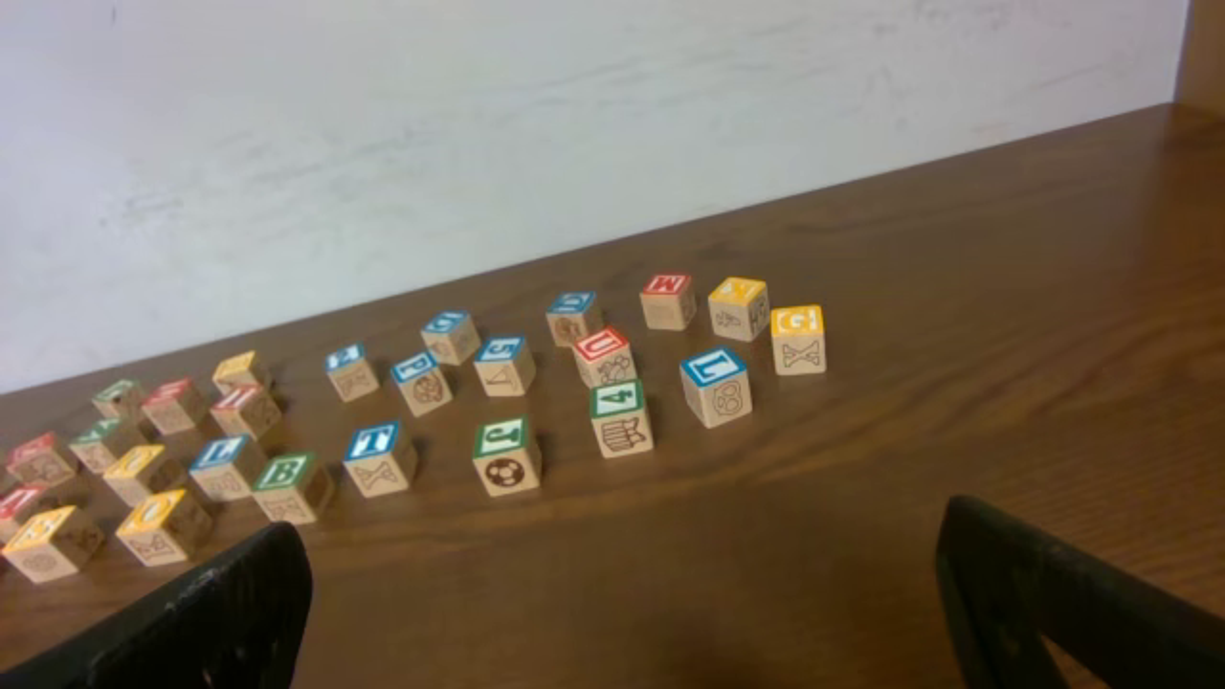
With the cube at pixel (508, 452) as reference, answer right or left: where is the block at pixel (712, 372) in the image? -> Right.
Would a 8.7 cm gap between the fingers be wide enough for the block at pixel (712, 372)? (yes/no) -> Yes.
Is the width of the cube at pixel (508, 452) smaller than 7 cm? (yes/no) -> Yes.
